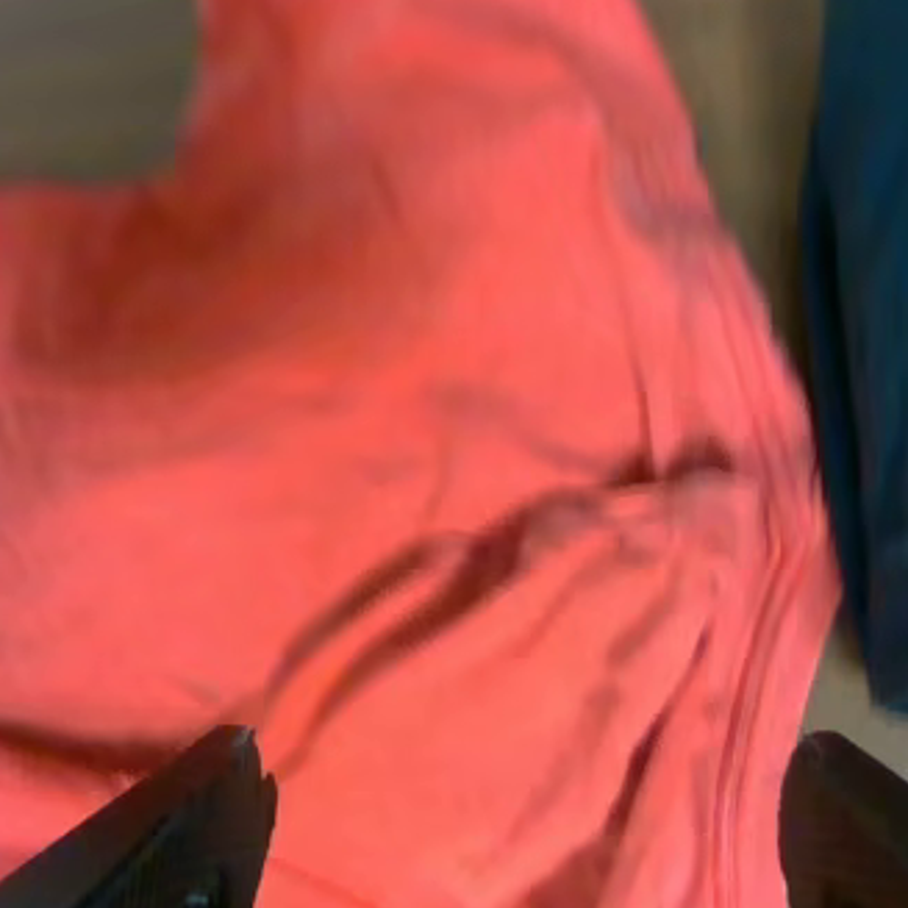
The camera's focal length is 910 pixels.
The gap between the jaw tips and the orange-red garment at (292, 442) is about 27 centimeters.
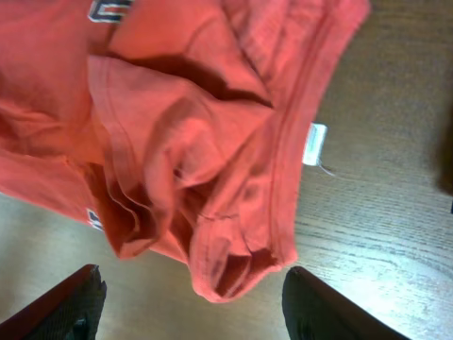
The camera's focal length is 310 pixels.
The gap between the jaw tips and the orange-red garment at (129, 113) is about 17 centimeters.
